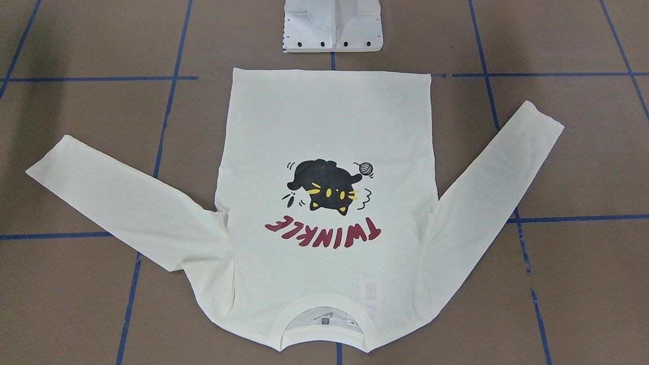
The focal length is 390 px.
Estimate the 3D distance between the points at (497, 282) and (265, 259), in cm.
47.4
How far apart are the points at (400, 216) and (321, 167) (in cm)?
20.9
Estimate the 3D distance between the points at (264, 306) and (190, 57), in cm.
66.2
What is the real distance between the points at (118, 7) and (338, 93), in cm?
66.4
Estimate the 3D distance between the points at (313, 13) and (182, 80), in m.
0.380
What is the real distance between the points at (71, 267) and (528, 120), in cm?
105.4
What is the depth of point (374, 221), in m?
0.835
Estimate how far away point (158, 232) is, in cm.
80.2
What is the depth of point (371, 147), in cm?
91.2
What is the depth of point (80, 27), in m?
1.020
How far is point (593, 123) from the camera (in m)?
0.970
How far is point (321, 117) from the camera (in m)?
0.938
